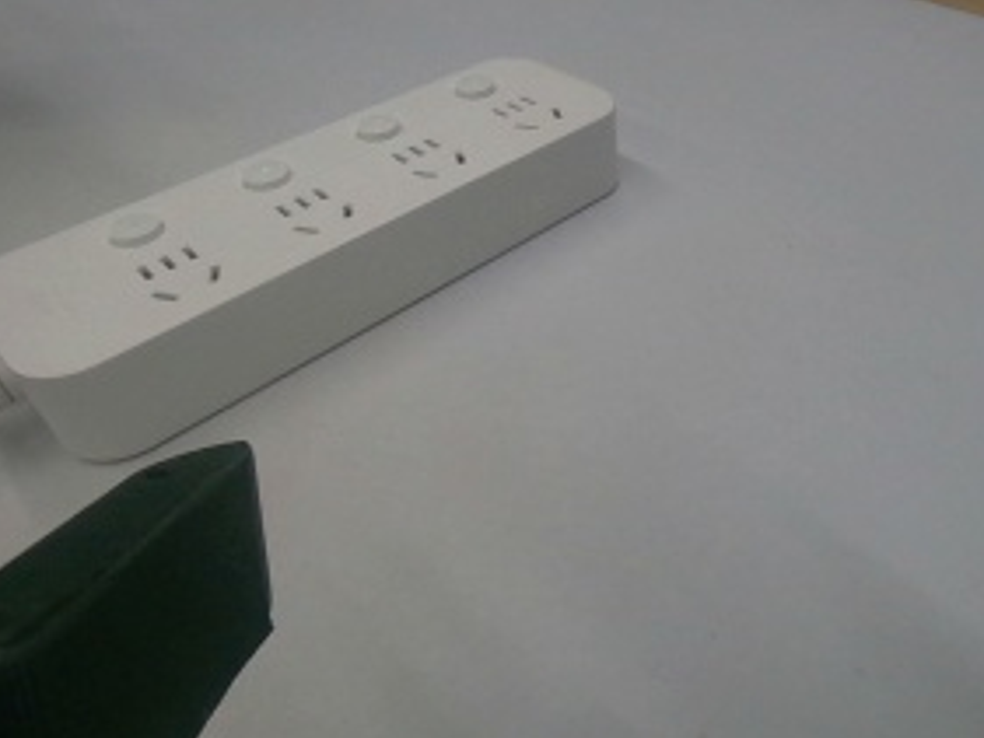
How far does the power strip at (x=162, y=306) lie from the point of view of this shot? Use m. 0.196 meters
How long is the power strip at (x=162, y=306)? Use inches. 7.6 inches
